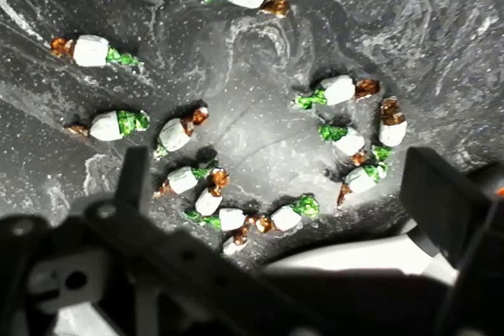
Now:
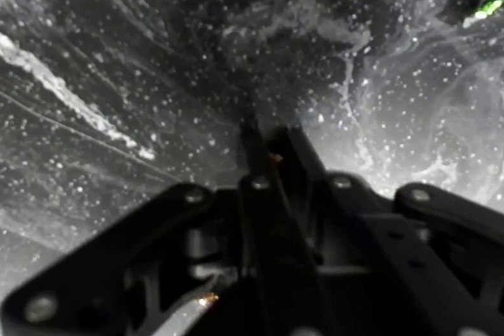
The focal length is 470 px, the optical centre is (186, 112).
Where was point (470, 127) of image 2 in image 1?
[210, 52]
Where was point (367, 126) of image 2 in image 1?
[162, 45]
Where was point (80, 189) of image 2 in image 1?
[9, 59]
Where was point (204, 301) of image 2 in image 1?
[76, 132]
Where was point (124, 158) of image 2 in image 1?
[35, 46]
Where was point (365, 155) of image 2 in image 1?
[161, 60]
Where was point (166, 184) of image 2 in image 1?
[57, 63]
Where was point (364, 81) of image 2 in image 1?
[160, 23]
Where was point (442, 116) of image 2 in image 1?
[197, 45]
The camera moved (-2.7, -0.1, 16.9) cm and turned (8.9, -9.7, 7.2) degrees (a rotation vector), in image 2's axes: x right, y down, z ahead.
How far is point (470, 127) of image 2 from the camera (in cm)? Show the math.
Match in image 1: (210, 52)
Lens distortion: small
Corrected for the turn = (210, 52) rotated by (-8.9, 9.7, -7.2) degrees = (287, 117)
Parallax in x = 287 - 470 = -183 px
Pixels from centre = 287 - 186 = 101 px
Depth = (focal length · move right - pixels from centre · move ahead) / parallax = (470 · (-2.7) - 101 · 16.9) / (-183) = (-1269 - 1706.9) / (-183) = -2975.9 / (-183) = 16.3 cm
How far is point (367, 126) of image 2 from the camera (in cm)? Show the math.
Match in image 1: (162, 45)
Lens distortion: small
Corrected for the turn = (162, 45) rotated by (-8.9, 9.7, -7.2) degrees = (238, 117)
Parallax in x = 238 - 367 = -129 px
Pixels from centre = 238 - 186 = 52 px
Depth = (focal length · move right - pixels from centre · move ahead) / parallax = (470 · (-2.7) - 52 · 16.9) / (-129) = (-1269 - 878.8) / (-129) = -2147.8 / (-129) = 16.6 cm
